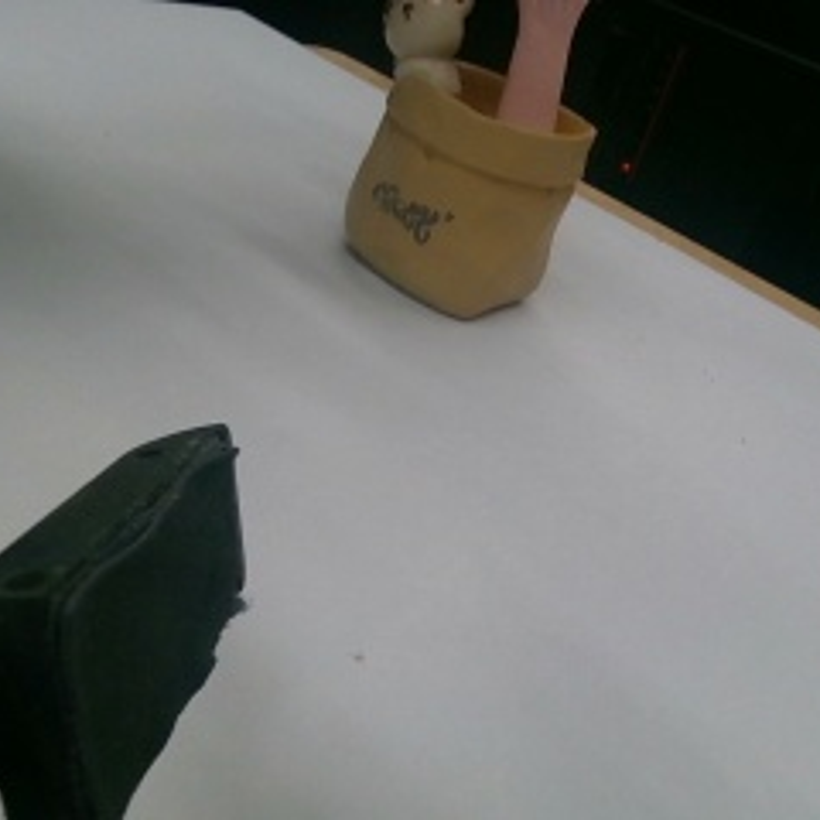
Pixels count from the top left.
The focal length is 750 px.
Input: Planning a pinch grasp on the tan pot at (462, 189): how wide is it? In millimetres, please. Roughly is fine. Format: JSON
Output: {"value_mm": 76}
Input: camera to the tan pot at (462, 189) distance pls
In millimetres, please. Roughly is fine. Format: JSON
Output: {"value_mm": 262}
